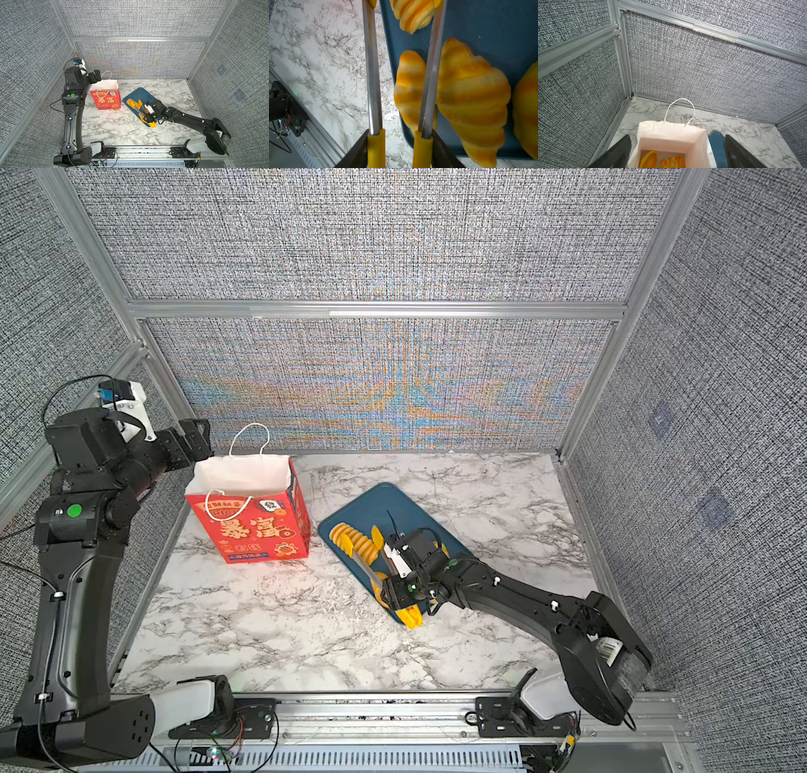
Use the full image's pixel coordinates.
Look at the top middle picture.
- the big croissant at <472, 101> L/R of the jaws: right
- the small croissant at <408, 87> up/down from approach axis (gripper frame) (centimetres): up: 2.3
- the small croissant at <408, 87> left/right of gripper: right
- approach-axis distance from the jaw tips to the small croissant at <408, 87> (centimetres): 5.1
